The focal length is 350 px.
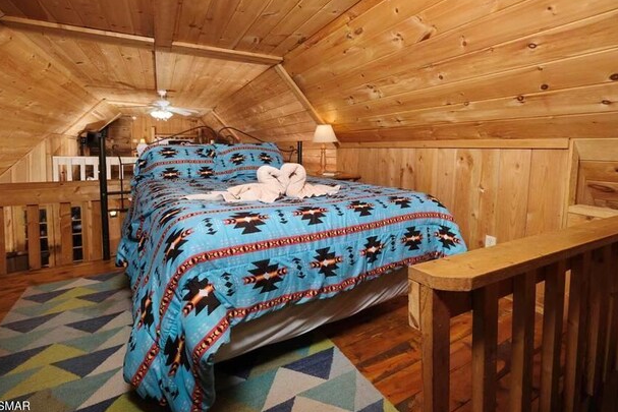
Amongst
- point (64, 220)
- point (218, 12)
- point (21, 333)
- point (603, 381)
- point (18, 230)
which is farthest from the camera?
point (18, 230)

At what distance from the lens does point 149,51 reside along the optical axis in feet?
10.3

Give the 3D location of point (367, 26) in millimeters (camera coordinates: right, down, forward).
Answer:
(376, -1160, 2276)

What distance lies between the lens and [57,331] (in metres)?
1.88

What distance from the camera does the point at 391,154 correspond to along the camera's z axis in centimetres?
320

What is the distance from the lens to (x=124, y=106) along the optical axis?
605cm

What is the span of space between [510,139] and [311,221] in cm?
147

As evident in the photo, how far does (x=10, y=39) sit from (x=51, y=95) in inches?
55.6

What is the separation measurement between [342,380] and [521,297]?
92 cm

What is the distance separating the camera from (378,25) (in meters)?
2.20

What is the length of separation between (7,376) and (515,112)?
2.81m

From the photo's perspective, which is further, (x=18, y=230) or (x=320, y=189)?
(x=18, y=230)

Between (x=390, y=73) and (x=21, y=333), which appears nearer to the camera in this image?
(x=21, y=333)

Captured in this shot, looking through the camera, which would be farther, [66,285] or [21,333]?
[66,285]

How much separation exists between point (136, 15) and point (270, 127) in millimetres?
2547

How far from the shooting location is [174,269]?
1244 mm

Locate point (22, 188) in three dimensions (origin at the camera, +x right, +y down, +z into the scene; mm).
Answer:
(-2185, -131, 2680)

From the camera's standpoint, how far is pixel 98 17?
2354mm

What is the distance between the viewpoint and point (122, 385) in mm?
1455

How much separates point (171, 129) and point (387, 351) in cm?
738

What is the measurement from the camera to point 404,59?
225 cm

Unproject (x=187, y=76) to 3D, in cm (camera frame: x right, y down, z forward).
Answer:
(-143, -153, 416)

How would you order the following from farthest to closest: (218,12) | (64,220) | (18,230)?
(18,230) > (64,220) > (218,12)
